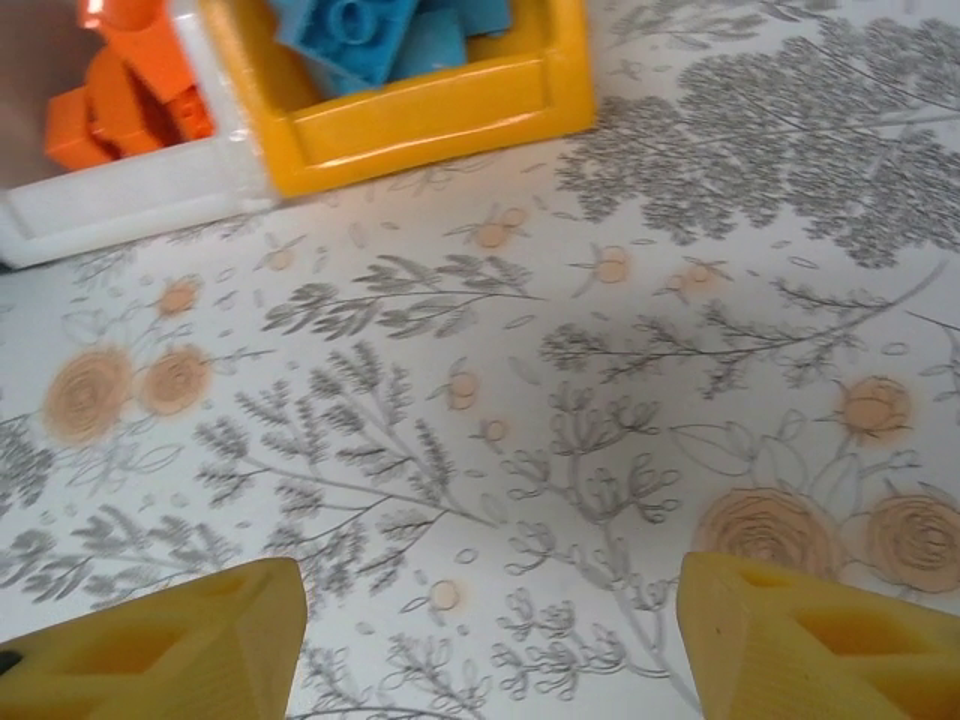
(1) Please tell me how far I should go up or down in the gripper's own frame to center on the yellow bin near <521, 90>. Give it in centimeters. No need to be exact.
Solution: Up by 7 centimeters.
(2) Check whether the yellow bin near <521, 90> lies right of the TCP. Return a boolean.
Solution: True
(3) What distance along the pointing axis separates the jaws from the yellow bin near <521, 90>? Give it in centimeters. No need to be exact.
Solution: ~15 centimeters.
